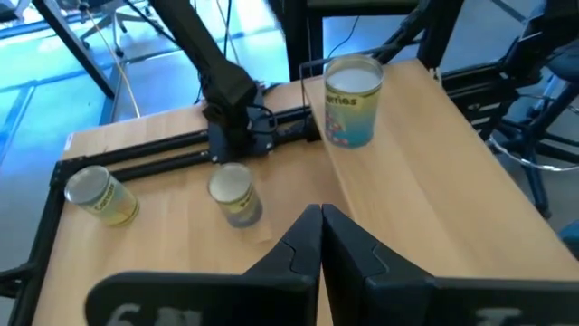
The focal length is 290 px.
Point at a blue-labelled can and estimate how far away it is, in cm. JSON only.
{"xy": [355, 73], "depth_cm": 34.9}
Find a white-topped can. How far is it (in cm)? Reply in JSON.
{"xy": [230, 186], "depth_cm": 43.8}
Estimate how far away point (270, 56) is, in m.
2.096
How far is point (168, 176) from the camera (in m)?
0.582
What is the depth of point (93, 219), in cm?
53.8
